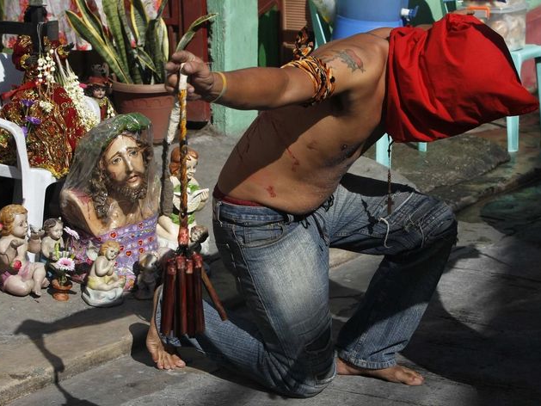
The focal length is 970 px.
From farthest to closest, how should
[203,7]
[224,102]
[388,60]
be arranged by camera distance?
[203,7], [388,60], [224,102]

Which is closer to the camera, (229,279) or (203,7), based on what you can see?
(229,279)

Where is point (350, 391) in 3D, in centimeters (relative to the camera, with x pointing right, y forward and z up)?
(32, 395, -76)

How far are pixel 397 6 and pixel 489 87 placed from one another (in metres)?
3.50

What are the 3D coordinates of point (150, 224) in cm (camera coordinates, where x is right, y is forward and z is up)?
(-60, 484, -11)

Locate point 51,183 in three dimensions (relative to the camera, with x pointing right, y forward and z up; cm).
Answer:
(-114, 508, 10)

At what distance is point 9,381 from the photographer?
12.6 feet

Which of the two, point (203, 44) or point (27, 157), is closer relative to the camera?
point (27, 157)

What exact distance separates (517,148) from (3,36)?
393 centimetres

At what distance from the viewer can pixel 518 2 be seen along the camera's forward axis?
750 cm

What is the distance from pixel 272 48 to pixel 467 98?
5.13 metres

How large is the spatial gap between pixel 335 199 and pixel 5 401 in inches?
59.6

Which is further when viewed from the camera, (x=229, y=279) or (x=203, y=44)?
(x=203, y=44)

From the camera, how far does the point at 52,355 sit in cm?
406

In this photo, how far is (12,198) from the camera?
5.69 metres

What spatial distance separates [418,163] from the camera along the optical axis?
7.03 meters

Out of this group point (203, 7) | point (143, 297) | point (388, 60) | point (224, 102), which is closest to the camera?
point (224, 102)

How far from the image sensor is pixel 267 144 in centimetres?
353

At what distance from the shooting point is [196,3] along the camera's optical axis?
266 inches

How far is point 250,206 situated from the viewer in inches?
141

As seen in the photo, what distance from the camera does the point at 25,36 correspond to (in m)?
5.35

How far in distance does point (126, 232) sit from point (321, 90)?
195cm

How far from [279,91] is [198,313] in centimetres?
79
